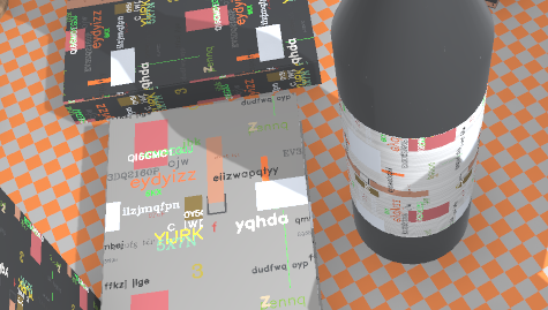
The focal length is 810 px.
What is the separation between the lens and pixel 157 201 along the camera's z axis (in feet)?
1.697

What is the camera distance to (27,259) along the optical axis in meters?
0.403

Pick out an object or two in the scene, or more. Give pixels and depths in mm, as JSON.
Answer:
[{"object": "book", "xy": [209, 256], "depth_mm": 492}]

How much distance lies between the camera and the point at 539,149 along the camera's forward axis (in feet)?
1.763

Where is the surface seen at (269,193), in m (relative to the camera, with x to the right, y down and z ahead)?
(-0.003, 0.024, 0.509)

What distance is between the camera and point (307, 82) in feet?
1.928

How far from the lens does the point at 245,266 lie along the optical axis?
48.5cm

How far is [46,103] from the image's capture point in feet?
2.022

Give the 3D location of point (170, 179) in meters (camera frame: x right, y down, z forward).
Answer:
(-0.066, 0.015, 0.524)

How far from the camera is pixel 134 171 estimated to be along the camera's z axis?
1.743 feet

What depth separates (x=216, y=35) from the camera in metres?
0.593
